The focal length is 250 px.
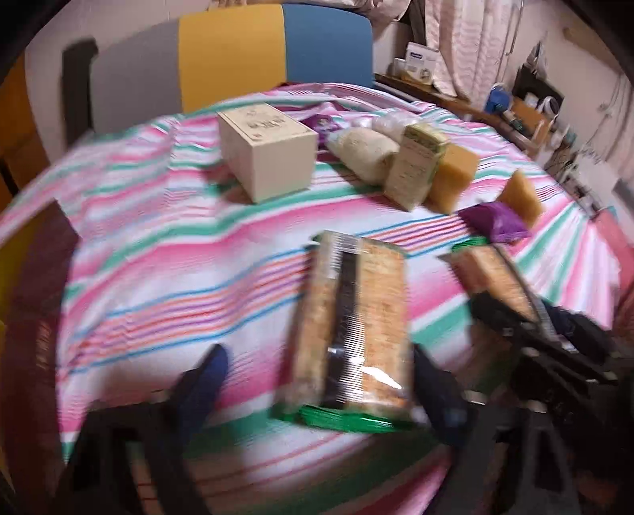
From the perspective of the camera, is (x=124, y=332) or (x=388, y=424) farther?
(x=124, y=332)

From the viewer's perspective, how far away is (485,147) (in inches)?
15.90

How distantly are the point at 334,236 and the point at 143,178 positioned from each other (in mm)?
224

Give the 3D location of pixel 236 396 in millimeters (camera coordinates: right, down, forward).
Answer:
(-37, 63, 94)

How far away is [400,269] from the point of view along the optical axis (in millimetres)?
125

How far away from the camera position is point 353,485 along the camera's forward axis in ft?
0.226

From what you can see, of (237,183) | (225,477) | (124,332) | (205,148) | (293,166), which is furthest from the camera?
(205,148)

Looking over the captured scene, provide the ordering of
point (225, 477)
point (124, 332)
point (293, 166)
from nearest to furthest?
point (225, 477)
point (124, 332)
point (293, 166)

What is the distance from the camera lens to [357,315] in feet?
0.333

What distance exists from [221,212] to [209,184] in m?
0.044

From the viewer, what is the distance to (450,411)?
6.0cm

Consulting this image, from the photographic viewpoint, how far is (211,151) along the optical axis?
10.34 inches

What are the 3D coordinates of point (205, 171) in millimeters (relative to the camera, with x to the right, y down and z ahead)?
(-116, -92, 227)

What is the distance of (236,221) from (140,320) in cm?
9.4

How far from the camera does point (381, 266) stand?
123 mm

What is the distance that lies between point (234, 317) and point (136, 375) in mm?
65

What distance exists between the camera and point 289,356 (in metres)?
0.109

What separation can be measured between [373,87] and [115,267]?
1092 millimetres

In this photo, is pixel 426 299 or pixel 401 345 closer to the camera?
pixel 401 345

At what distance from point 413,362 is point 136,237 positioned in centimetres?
18.5

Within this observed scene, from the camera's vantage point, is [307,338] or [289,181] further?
[289,181]

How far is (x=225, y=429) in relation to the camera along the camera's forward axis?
83mm

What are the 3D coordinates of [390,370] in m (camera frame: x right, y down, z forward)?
(0.029, 0.044, 0.085)
